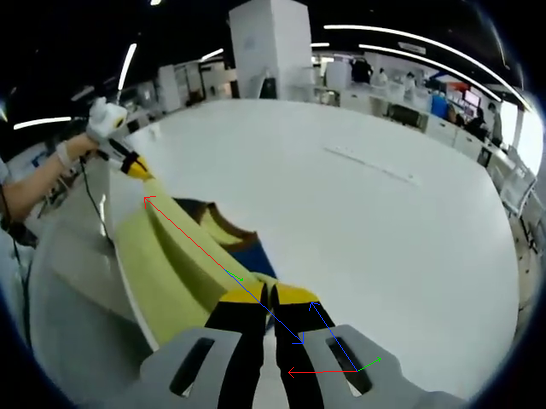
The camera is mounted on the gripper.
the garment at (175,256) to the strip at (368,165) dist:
46 cm
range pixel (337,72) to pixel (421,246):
243 cm
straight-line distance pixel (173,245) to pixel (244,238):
11 cm
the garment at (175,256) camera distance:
23 cm
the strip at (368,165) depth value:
41 cm
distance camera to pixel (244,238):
27 cm
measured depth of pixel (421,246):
22 cm
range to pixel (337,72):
175 cm
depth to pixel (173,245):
25 cm
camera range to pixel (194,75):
414 cm
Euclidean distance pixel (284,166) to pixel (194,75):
588 cm
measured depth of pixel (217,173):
43 cm
